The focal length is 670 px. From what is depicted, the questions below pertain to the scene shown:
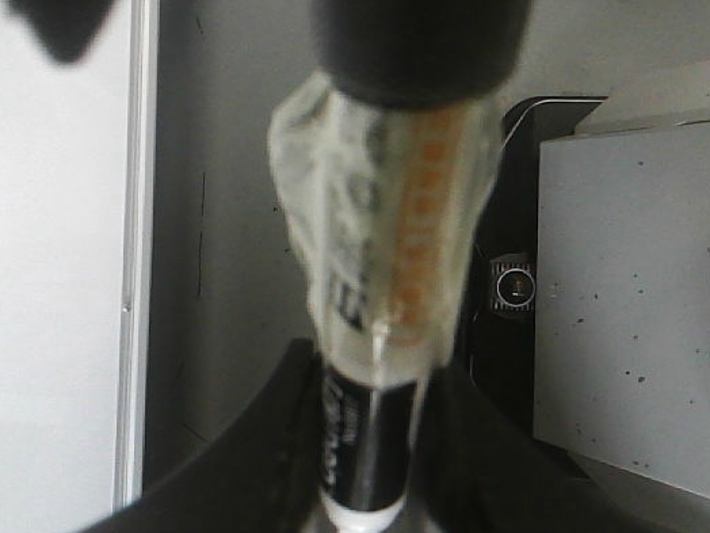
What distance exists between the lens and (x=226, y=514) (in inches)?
2.49

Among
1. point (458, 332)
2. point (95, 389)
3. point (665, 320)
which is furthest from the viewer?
point (458, 332)

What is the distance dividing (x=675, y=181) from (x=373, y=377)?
0.551m

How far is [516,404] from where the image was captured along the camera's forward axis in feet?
2.771

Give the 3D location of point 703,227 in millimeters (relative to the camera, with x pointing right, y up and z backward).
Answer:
(276, 31, -525)

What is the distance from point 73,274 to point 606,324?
0.495 m

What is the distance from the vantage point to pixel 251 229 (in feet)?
3.257

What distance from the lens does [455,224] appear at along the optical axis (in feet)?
0.241

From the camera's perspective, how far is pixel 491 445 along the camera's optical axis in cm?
8.0

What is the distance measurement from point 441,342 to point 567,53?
977 millimetres

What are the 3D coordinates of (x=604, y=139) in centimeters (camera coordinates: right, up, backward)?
(25.1, 12.8, -66.3)

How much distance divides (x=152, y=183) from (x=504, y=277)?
0.536 meters

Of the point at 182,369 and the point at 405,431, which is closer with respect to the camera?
the point at 405,431

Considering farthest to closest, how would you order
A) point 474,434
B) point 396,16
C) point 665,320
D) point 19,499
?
point 665,320 > point 19,499 > point 474,434 > point 396,16

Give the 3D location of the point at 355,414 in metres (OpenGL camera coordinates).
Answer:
(0.000, -0.020, -0.091)

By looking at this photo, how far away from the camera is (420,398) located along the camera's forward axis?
0.091 metres

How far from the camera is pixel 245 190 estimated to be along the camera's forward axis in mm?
993

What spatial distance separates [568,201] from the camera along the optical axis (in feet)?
2.395

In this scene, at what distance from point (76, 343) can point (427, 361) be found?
0.308m

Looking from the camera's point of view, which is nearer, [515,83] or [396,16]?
[396,16]

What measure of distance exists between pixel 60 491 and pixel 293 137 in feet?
1.088

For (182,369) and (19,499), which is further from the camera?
(182,369)

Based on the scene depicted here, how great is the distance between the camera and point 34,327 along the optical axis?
33.2 cm
